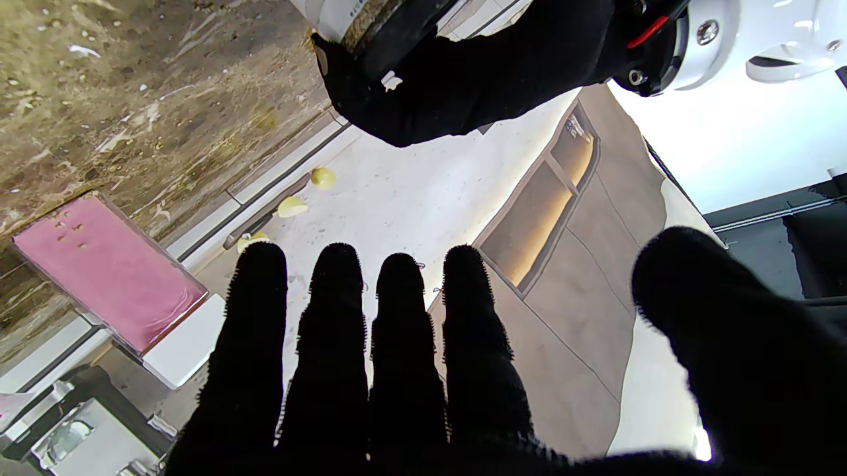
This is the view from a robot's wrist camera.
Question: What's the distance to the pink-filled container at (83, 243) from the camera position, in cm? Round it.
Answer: 23 centimetres

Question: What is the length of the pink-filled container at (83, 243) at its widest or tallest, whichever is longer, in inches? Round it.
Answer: 4 inches

